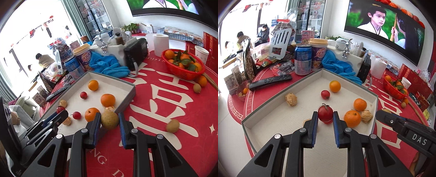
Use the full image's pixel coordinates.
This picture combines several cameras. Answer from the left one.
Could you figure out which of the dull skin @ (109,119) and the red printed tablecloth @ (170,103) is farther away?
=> red printed tablecloth
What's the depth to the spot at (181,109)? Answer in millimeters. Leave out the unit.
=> 138
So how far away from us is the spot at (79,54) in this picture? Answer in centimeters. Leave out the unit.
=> 30.5
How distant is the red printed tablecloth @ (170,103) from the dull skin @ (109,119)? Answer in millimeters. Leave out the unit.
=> 155
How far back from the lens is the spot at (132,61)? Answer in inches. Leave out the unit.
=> 10.2
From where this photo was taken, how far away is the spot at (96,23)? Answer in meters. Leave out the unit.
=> 1.600
